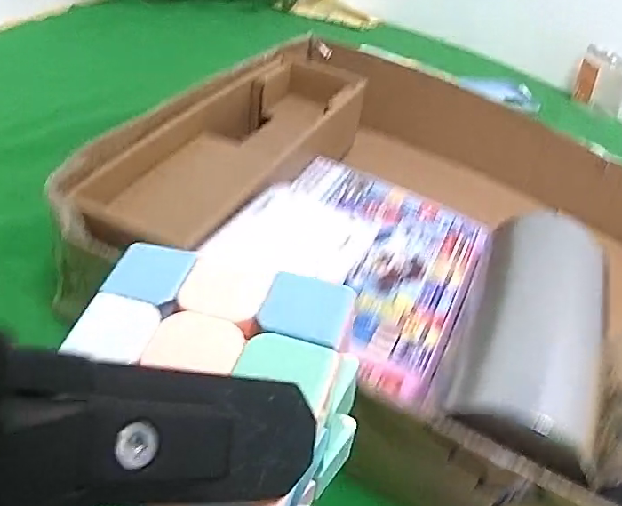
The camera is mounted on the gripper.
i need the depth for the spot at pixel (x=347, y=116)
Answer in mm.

around 452 mm

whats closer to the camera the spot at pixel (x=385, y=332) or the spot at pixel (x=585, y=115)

the spot at pixel (x=385, y=332)

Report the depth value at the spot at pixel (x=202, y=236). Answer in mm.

around 295 mm

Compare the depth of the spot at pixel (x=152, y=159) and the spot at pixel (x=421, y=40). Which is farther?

the spot at pixel (x=421, y=40)

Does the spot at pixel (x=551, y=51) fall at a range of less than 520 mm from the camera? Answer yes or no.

no

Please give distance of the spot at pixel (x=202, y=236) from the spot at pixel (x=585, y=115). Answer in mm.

around 717 mm

